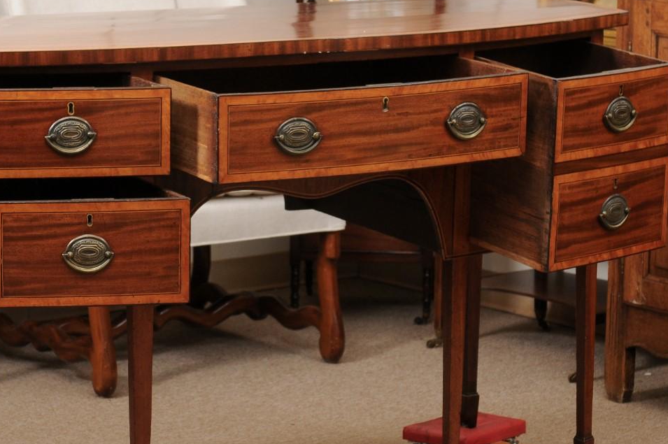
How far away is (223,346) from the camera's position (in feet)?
15.2

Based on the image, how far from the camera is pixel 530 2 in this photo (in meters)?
3.43

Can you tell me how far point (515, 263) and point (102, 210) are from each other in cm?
310

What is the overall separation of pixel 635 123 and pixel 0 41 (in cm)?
122

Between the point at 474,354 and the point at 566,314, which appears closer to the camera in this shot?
the point at 474,354

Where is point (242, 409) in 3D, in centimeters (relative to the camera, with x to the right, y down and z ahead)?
(-24, 50, 397)

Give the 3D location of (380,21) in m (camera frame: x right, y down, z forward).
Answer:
(0.09, -0.40, 3.02)

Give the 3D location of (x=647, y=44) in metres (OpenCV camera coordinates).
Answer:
(0.80, -0.45, 3.88)

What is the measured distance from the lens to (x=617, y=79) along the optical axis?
2.88 metres

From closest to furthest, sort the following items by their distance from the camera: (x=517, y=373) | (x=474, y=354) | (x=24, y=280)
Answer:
1. (x=24, y=280)
2. (x=474, y=354)
3. (x=517, y=373)

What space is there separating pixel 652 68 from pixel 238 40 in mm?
826

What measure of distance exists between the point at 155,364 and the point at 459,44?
189 centimetres

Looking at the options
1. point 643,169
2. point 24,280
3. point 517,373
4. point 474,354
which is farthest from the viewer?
point 517,373

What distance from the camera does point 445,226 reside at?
3.03m

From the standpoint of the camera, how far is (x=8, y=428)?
3.78 metres

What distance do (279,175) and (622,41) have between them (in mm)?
1616

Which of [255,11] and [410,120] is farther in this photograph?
[255,11]

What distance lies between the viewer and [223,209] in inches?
164

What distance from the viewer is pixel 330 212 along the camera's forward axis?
133 inches

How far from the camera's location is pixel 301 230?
4.28m

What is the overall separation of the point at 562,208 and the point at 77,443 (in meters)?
1.45

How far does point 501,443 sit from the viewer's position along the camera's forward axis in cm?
353

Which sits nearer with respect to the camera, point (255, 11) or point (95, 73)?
point (95, 73)
